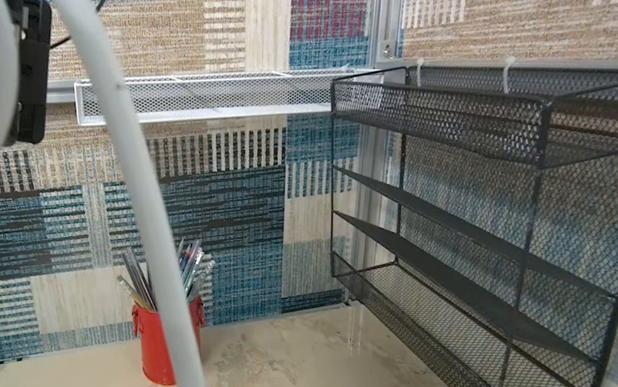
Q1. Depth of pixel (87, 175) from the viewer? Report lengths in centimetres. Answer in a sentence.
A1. The range from the camera to pixel (87, 175) is 61.3 centimetres.

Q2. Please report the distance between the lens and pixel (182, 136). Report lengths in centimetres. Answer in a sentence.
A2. In camera coordinates, pixel (182, 136) has a depth of 66.9 centimetres.

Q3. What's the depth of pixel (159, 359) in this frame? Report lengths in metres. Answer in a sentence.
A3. In this image, the depth of pixel (159, 359) is roughly 0.546 metres.

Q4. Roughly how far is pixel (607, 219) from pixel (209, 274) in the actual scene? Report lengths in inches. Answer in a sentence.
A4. Pixel (607, 219) and pixel (209, 274) are 21.3 inches apart.

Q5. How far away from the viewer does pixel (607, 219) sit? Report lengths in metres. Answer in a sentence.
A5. The z-distance from the camera to pixel (607, 219) is 0.502 metres.

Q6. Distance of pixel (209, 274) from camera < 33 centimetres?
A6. No

